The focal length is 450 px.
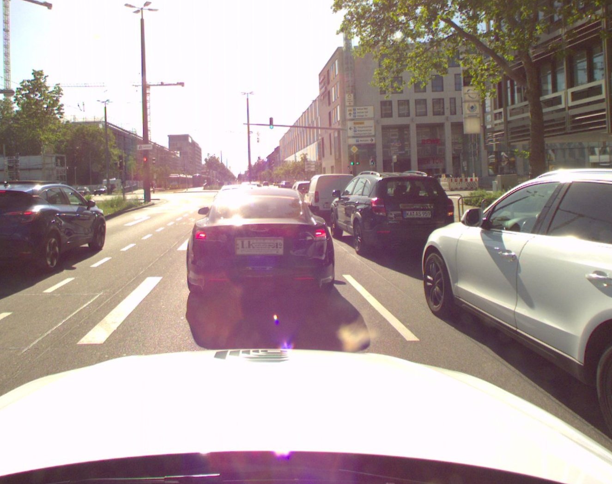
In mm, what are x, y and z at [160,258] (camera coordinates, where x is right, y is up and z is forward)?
(-3001, -324, 8930)

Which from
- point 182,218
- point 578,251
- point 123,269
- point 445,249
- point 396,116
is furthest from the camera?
point 396,116

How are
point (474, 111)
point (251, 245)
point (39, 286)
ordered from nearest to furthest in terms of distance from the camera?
point (251, 245) → point (39, 286) → point (474, 111)

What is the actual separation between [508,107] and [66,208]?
26526mm

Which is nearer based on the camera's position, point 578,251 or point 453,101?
point 578,251

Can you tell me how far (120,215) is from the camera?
20.0 meters

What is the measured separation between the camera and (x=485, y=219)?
14.6 feet

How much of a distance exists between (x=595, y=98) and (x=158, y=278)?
862 inches

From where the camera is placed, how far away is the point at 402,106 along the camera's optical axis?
67.5 meters

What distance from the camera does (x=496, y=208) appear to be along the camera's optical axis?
4.44 metres

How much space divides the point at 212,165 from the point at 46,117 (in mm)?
56541

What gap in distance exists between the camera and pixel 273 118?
104 ft

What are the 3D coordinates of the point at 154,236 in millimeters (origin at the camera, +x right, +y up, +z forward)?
(-4352, 154, 12355)

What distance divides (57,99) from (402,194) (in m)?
14.5

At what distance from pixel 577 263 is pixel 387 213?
5.64m

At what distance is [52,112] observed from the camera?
16085mm

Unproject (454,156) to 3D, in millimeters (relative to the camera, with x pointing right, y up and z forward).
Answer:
(23077, 13815, 74215)

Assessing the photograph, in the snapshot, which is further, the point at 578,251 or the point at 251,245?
the point at 251,245

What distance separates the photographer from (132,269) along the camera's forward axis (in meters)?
7.73

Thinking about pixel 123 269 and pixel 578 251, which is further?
pixel 123 269

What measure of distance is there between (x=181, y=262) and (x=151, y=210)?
15844 millimetres

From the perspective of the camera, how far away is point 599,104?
21.1 meters

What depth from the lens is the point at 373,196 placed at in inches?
353
